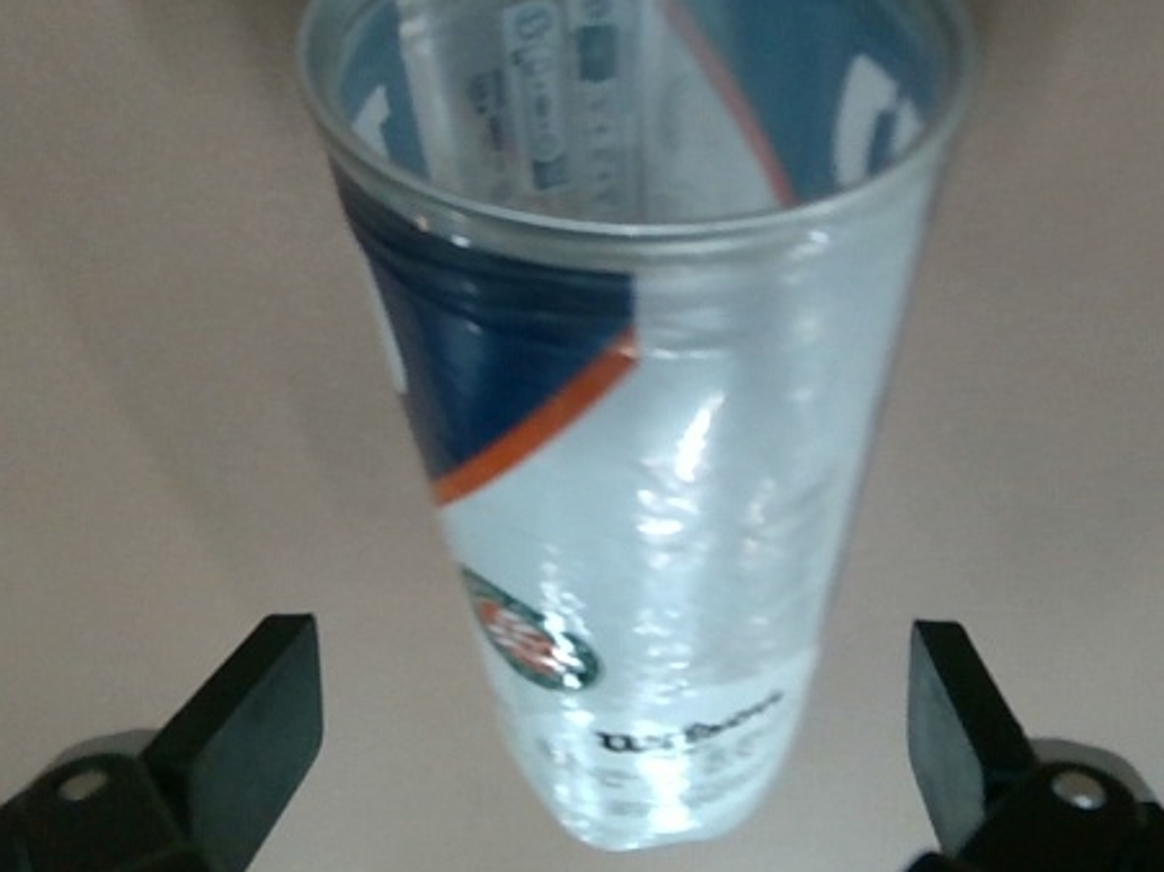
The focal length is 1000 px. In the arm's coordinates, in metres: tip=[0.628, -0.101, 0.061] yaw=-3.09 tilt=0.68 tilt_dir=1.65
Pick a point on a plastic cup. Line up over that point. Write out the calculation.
Plastic cup: pixel (631, 414)
Going straight down, the gripper lands at: (613, 672)
Gap right in the picture ≈ 0.006 m
Gap up in the picture ≈ 0.076 m
Picture right, in the arm's axes = (cos(yaw), sin(yaw)) = (cos(-3.09), sin(-3.09)) = (-0.999, -0.052)
Picture up, in the arm's axes = (-sin(yaw), cos(yaw)) = (0.052, -0.999)
Move = gap right · picture right + gap up · picture up = 0.006 · (-0.999, -0.052) + 0.076 · (0.052, -0.999) = (-0.002, -0.076) m
Target = tip + move = (0.628, -0.101) + (-0.002, -0.076) = (0.626, -0.177) m
Distance to move = √((-0.002)² + (-0.076)²) = 0.076 m
Lined up already (within 0.02 m)? 0.076 ≥ 0.02, so no
